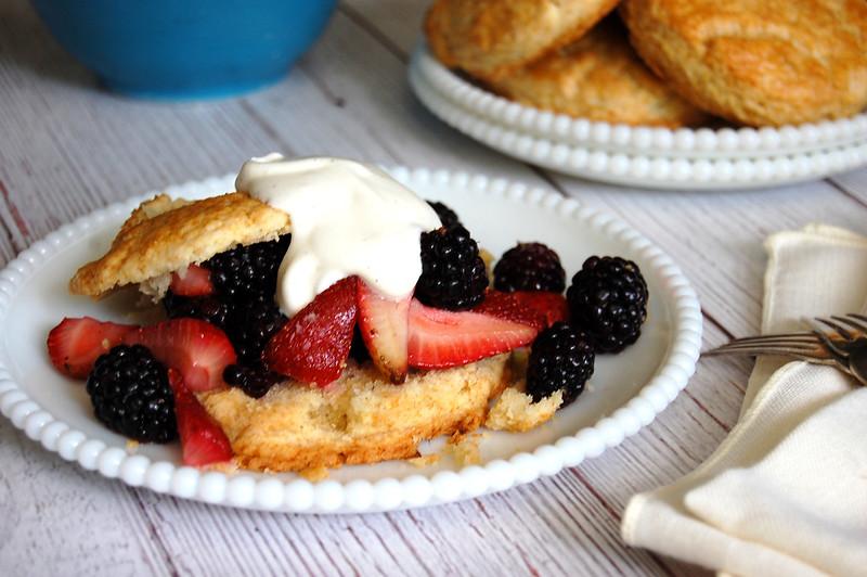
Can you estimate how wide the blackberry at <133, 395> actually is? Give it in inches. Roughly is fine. around 1 inch
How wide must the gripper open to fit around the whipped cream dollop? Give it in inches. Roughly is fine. around 2 inches
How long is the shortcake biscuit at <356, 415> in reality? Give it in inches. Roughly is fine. around 3 inches
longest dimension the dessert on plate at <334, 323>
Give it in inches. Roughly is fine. around 7 inches
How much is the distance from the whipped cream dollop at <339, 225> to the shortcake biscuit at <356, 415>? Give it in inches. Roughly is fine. around 2 inches
